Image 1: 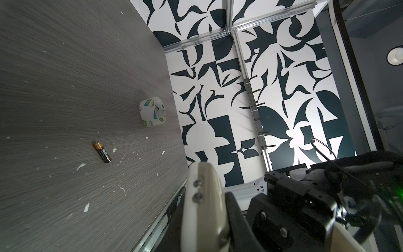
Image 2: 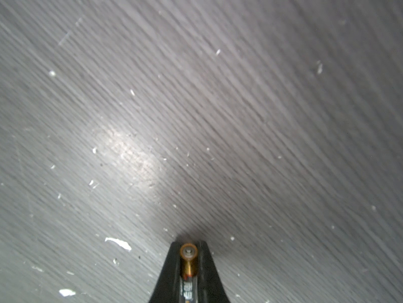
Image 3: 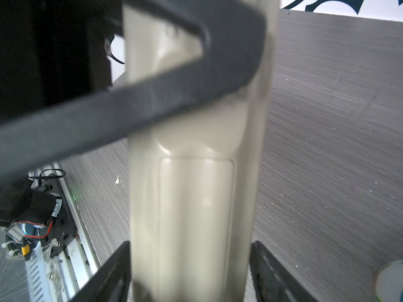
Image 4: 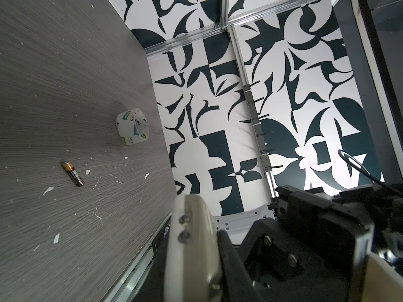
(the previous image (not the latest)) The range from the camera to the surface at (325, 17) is 16.8 inches.
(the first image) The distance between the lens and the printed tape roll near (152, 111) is 16.7 inches.
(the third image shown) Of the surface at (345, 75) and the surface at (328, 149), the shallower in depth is the surface at (328, 149).
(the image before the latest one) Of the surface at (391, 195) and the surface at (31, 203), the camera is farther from the surface at (31, 203).
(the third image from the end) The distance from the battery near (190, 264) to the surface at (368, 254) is 3.8 inches.
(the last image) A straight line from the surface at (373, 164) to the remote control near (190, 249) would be 41.7 inches long.
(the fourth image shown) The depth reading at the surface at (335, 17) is 31.9 inches.
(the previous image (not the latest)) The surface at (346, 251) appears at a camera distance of 8.7 inches.
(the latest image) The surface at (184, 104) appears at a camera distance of 34.1 inches.
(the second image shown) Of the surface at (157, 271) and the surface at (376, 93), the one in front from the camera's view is the surface at (376, 93).
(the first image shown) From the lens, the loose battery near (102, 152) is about 10.3 inches away.
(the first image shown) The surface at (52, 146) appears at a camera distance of 7.7 inches.
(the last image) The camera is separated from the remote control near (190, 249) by 2.5 inches.
